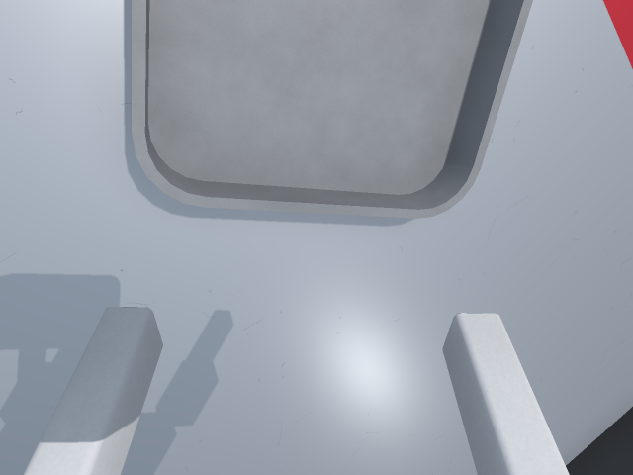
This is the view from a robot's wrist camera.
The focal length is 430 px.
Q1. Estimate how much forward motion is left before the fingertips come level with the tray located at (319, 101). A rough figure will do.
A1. Roughly 22 cm ahead of the tips.

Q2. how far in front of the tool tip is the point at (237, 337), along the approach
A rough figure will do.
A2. Roughly 16 cm.

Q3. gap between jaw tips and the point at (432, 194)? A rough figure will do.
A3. The fingertips are 26 cm from the point at (432, 194).

